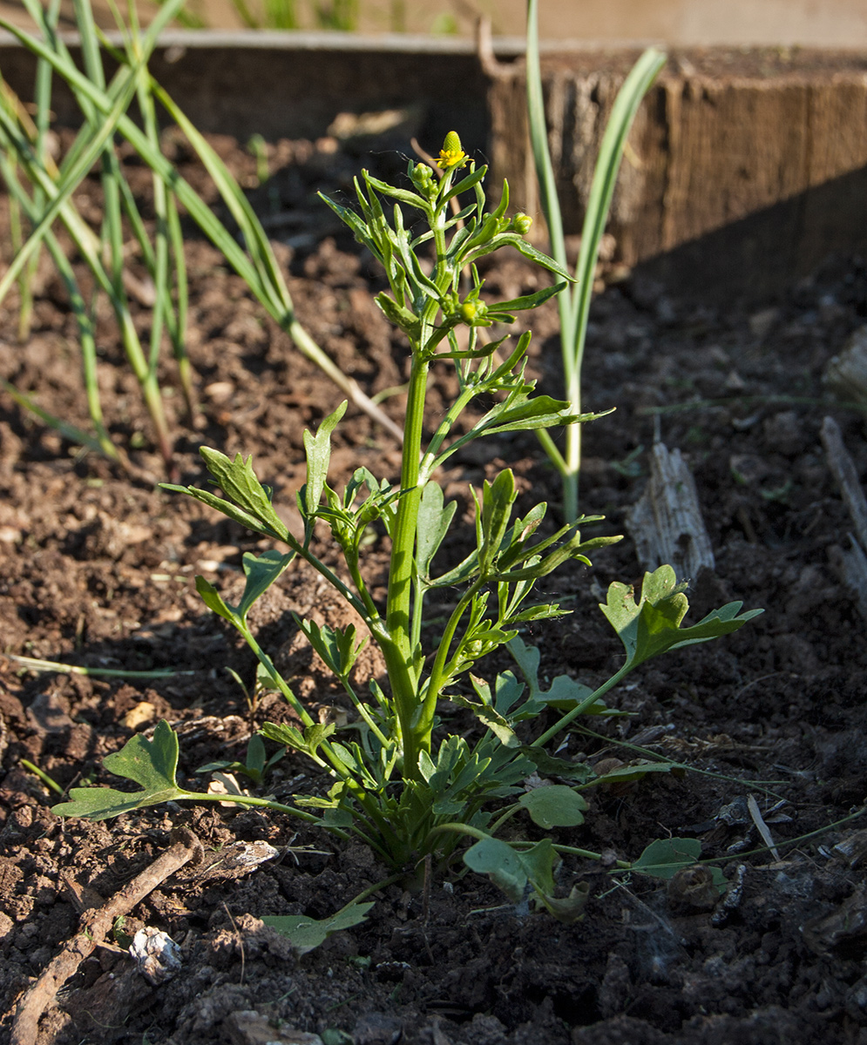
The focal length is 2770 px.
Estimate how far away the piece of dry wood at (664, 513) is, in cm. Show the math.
Edges: (655, 443), (692, 584)
Actual size ≈ 6.9 cm
Size in pixels = √((692 − 655)² + (584 − 443)²) = 146 px
Distance = focal length × actual size ÷ size in pixels = 2770 × 6.9 ÷ 146 = 130.9 cm
